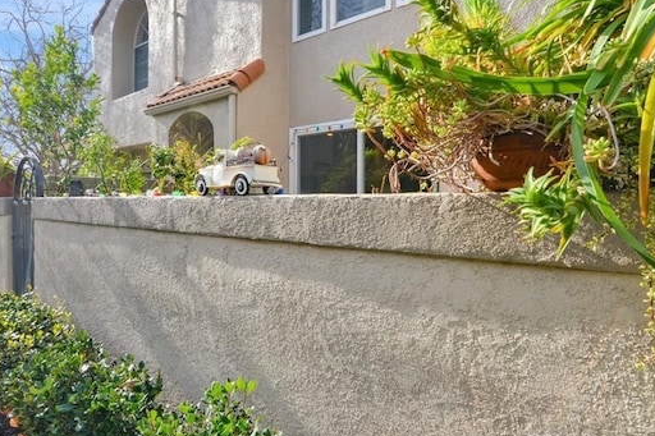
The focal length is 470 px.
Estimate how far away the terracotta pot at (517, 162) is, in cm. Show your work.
Endpoints: (484, 186), (559, 146)
Real size ~ 32.7 cm
Size in the image = sqrt((559 - 484)**2 + (186 - 146)**2) = 85 px
Distance = focal length * real size / size in the image = 470 * 32.7 / 85 = 180.8 cm
